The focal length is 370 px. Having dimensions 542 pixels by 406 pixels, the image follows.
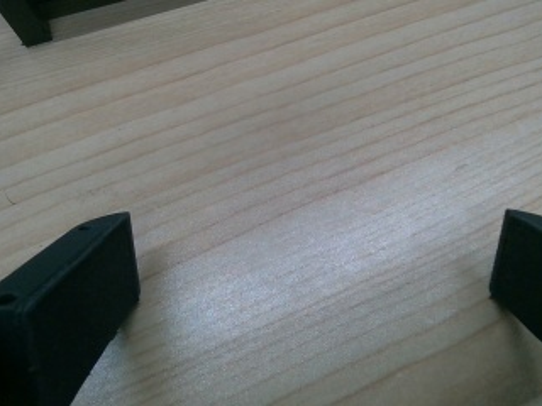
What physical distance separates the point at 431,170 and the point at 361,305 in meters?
0.05

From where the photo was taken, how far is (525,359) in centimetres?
9.1

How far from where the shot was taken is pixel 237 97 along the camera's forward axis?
12.8 centimetres

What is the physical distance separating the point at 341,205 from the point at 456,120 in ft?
0.17

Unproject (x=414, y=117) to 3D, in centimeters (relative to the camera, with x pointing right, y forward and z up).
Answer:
(4.8, 12.3, 2.9)

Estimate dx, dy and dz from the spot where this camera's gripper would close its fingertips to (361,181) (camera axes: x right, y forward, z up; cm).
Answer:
(1.7, 0.0, 1.4)

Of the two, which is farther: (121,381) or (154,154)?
(154,154)

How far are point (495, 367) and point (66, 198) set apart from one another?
0.13 m

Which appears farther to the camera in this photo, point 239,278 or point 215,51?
point 215,51

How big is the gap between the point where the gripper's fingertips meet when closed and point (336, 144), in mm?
29

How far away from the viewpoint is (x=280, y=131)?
122 mm

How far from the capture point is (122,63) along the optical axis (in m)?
0.14

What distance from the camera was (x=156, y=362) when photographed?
3.65 inches

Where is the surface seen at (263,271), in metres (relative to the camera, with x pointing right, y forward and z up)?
(-0.002, 0.102, -0.019)

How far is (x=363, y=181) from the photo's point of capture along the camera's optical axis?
0.11 meters

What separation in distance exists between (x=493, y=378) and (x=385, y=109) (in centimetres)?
8.5

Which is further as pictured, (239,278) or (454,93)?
(454,93)

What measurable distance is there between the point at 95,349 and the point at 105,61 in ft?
0.35

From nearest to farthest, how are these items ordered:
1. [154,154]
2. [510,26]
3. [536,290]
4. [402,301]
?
[536,290] → [402,301] → [154,154] → [510,26]

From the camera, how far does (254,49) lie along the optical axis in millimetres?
138

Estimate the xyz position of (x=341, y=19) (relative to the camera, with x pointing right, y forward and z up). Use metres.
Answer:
(0.028, 0.144, 0.073)

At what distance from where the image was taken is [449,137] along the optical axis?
0.393 feet

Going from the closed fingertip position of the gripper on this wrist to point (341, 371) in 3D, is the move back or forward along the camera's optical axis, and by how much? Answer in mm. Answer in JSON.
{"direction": "back", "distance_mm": 22}

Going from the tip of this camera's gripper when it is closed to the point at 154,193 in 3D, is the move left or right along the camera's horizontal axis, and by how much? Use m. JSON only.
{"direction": "left", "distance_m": 0.046}

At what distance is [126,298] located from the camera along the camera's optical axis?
81mm

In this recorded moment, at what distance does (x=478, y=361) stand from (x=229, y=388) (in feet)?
0.21

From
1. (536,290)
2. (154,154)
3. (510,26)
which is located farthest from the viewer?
(510,26)
